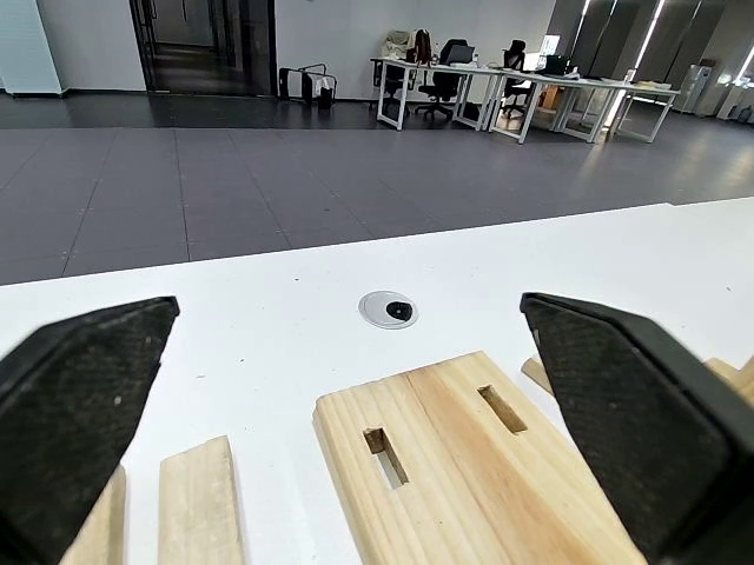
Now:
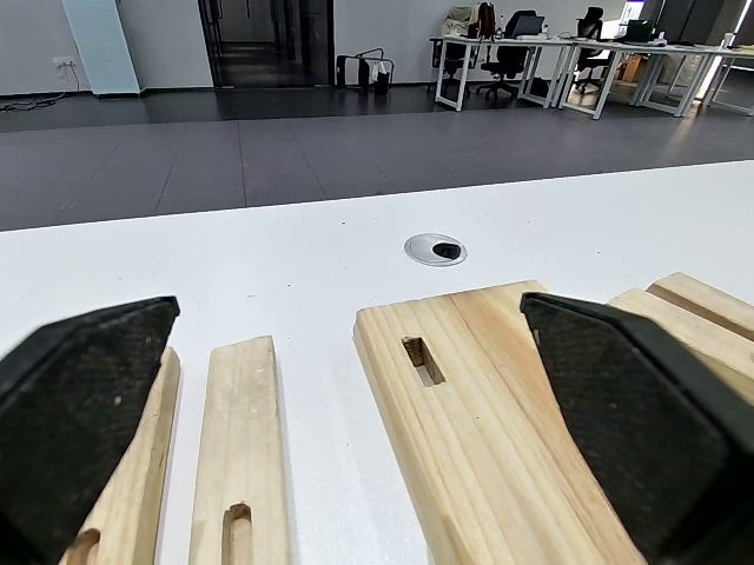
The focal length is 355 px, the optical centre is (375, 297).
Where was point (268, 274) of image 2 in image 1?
[218, 346]
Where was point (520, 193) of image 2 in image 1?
[463, 242]
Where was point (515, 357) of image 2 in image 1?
[470, 444]
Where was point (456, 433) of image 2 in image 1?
[422, 545]
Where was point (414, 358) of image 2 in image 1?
[376, 450]
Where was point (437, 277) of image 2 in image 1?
[392, 342]
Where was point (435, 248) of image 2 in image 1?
[388, 308]
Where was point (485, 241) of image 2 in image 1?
[435, 298]
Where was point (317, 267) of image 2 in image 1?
[271, 335]
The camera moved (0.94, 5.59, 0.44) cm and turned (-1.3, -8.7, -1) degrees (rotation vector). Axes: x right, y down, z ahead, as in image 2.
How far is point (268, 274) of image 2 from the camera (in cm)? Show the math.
Same point in image 1: (218, 346)
Lens distortion: small
Without the rotation = (218, 346) rotated by (1.3, 8.7, 1) degrees = (278, 333)
Disparity in y = 333 - 274 = 59 px
Pixels from centre = 333 - 297 = 36 px
Depth = (focal length * move down - pixels from centre * move ahead) / disparity = (355 * 5.59 - 36 * 0.44) / 59 = (1984.45 - 15.84) / 59 = 1968.61 / 59 = 33.4 cm
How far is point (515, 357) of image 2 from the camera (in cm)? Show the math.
Same point in image 1: (470, 444)
Lens distortion: small
Without the rotation = (470, 444) rotated by (1.3, 8.7, 1) degrees = (527, 444)
Disparity in y = 444 - 357 = 87 px
Pixels from centre = 444 - 297 = 147 px
Depth = (focal length * move down - pixels from centre * move ahead) / disparity = (355 * 5.59 - 147 * 0.44) / 87 = (1984.45 - 64.68) / 87 = 1919.77 / 87 = 22.1 cm
